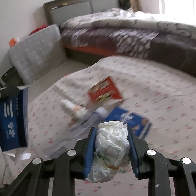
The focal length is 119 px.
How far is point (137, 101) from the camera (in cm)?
34.1
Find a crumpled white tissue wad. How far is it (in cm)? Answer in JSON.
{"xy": [111, 147], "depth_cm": 8.9}
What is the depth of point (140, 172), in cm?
6.1
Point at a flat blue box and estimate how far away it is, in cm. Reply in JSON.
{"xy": [133, 120], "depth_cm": 27.1}
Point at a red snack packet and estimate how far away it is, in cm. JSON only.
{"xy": [105, 91], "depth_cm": 32.8}
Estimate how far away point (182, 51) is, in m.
0.40
